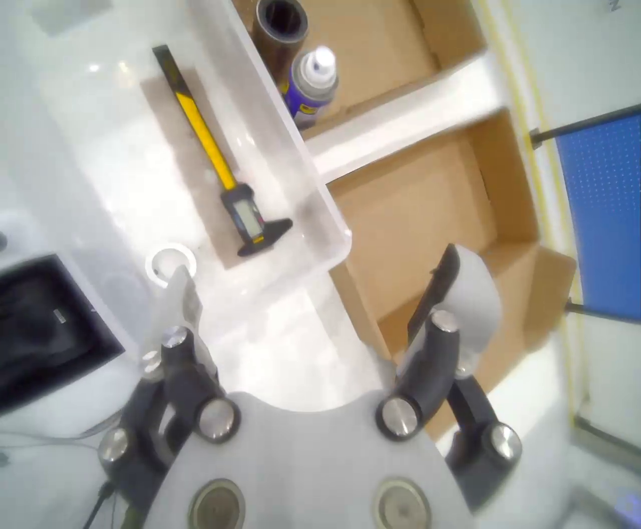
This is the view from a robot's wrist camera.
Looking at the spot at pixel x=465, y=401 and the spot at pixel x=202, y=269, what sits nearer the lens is the spot at pixel x=465, y=401.
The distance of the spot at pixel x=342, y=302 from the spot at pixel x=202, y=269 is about 18.1 centimeters.
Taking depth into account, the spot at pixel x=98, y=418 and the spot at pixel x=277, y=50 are 88.2 centimeters apart.
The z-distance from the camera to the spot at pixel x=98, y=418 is 58.3 centimeters.
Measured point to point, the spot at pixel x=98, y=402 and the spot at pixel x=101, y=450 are 77.4 centimeters apart.
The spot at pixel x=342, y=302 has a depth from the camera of 33.0 centimeters.
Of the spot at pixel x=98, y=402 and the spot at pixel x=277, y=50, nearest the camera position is the spot at pixel x=277, y=50.
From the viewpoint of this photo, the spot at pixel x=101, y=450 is 6.1 centimeters away.
